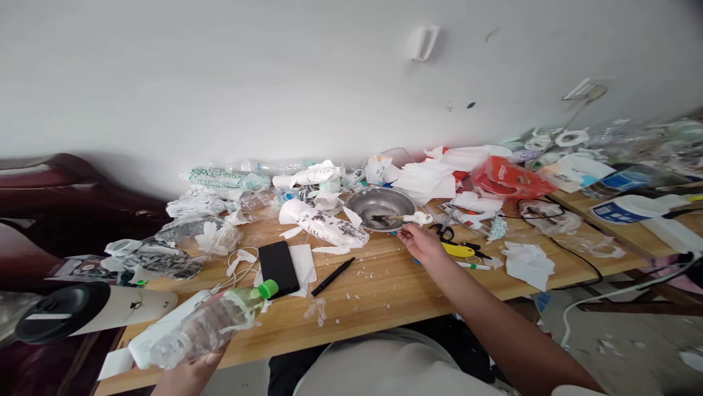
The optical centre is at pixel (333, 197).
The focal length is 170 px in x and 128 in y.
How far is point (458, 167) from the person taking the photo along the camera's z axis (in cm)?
52.3

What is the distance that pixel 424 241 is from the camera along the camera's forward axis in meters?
0.363

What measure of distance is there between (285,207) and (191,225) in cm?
27.9

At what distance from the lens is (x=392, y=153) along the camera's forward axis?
634 mm

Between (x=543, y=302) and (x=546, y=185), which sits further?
(x=543, y=302)

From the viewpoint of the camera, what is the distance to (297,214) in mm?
385

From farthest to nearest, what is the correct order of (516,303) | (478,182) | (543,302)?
(543,302)
(516,303)
(478,182)

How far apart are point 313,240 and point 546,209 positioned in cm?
66.0

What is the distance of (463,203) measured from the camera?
20.50 inches

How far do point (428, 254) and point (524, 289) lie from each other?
27.4cm

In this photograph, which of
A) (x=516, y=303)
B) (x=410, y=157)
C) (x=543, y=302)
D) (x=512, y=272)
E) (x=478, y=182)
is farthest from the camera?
(x=543, y=302)

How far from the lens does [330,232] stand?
0.333 meters

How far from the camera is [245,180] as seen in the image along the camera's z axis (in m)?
0.567

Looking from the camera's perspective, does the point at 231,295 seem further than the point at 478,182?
No

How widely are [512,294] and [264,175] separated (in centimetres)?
76.5

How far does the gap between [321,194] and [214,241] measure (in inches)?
12.02

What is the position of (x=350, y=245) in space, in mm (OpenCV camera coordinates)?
(32, 119, 328)

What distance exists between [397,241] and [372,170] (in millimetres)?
302

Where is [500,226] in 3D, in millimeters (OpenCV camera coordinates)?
(468, 106, 489)

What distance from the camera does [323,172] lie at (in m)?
0.491

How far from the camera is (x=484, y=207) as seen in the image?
0.515m

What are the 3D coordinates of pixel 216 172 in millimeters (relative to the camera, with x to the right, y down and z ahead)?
(-358, -102, 533)

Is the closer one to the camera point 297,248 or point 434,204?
point 297,248
